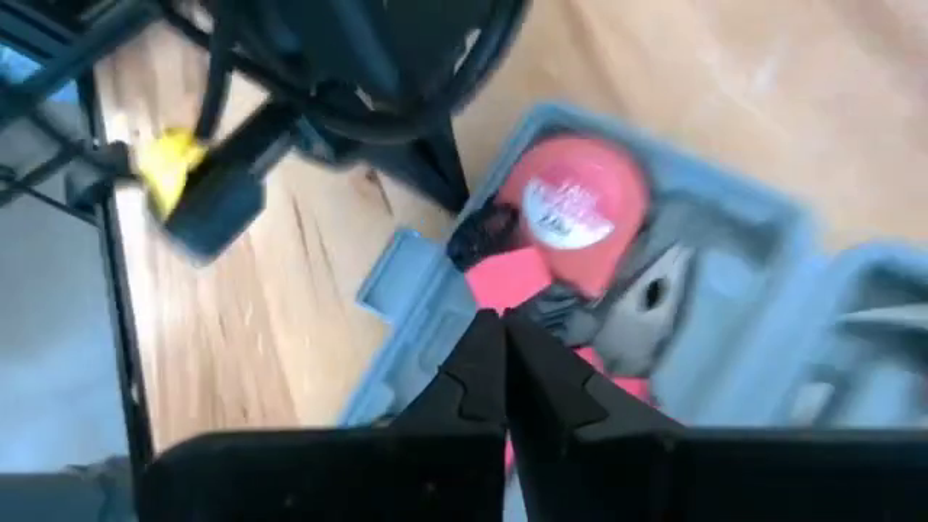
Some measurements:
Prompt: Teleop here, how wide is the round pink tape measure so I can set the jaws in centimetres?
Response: 6 cm

